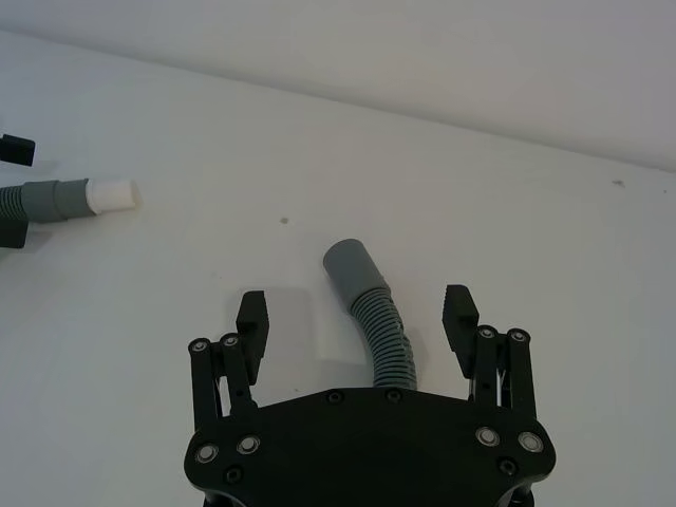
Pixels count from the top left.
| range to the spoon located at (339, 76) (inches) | No spoon visible. |
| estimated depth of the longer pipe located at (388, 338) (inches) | 7.8 |
